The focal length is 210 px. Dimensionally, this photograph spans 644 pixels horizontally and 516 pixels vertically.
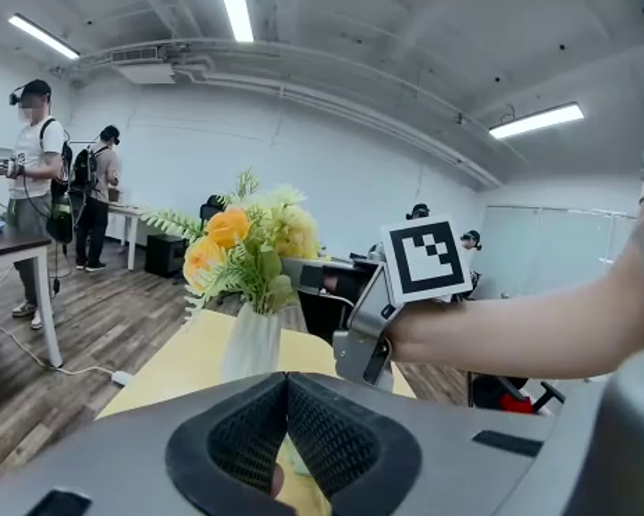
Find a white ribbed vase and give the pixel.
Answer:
(251,342)

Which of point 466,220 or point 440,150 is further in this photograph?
point 466,220

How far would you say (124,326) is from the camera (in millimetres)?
1261

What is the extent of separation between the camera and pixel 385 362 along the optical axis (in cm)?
17.3

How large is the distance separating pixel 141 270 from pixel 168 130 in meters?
2.568

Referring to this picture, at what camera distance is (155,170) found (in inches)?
114.09

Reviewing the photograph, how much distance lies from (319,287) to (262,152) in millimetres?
3671

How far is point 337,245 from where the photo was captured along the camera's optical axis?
3.679 m

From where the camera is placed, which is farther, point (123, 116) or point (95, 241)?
point (123, 116)

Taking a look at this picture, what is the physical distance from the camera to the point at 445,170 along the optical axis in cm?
389.0

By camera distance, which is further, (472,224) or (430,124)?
(472,224)

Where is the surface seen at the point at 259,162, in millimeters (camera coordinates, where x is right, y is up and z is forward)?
(-1001, 1621, 3254)

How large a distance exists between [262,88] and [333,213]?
2298 millimetres

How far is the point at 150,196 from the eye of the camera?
2949mm

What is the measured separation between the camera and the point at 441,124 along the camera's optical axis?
3396 mm

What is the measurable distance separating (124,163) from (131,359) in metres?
3.830

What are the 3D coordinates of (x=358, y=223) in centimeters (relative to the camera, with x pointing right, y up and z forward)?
(63.3, 60.5, 368.9)

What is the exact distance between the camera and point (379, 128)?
10.267ft
